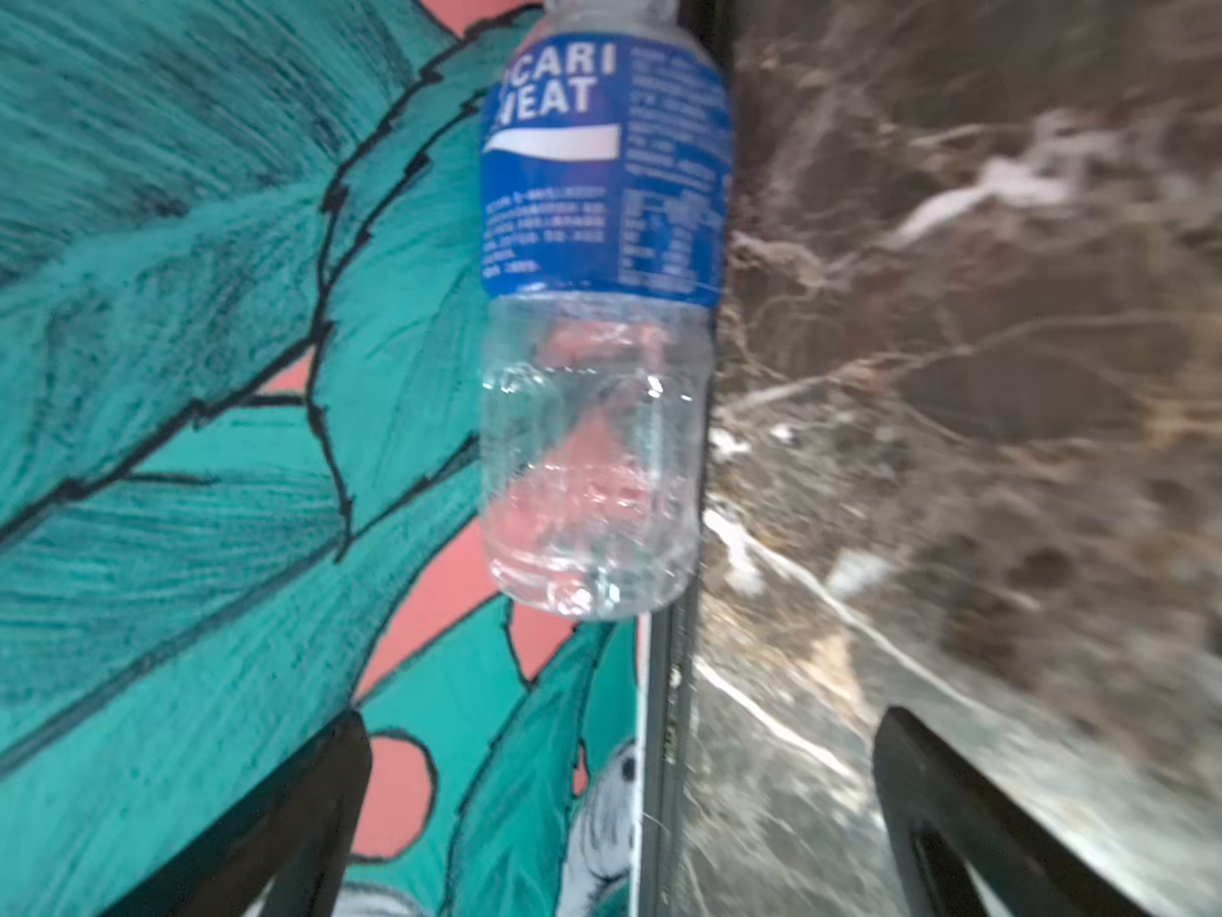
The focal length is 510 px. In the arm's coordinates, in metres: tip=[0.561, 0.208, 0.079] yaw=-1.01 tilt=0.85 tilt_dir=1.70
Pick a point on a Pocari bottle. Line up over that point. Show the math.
Pocari bottle: at (604, 160)
Going straight down, the gripper lands at: (769, 629)
Error right in the picture ~ -0.023 m
Error up in the picture ~ 0.103 m
Picture right, in the arm's axes = (cos(yaw), sin(yaw)) = (cos(-1.01), sin(-1.01)) = (0.532, -0.847)
Picture up, in the arm's axes = (-sin(yaw), cos(yaw)) = (0.847, 0.532)
Move = error right * picture right + error up * picture up = -0.023 * (0.532, -0.847) + 0.103 * (0.847, 0.532) = (0.075, 0.074) m
New position = tip + move = (0.561, 0.208) + (0.075, 0.074) = (0.636, 0.282) m
Length of the move = sqrt(0.075**2 + 0.074**2) = 0.105 m
Lined up to begin with (within 0.02 m)? 0.105 >= 0.02, so no
